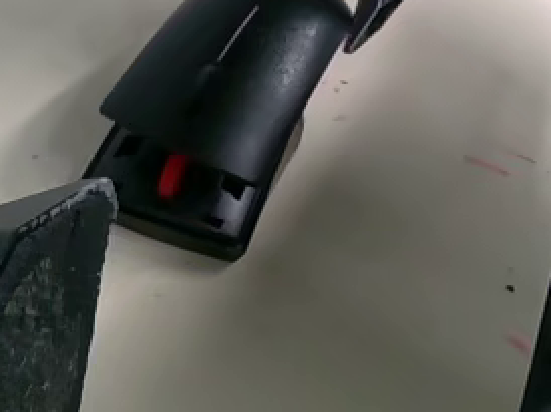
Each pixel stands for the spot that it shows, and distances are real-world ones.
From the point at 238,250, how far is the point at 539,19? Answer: Roughly 30.6 centimetres in a straight line.
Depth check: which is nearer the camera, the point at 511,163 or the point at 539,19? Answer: The point at 511,163, it seems.
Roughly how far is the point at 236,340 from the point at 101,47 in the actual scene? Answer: Roughly 16.3 centimetres.
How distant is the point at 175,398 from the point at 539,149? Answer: Roughly 21.7 centimetres.
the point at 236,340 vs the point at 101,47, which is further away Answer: The point at 101,47 sits farther back.
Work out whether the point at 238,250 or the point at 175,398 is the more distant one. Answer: The farther one is the point at 238,250.
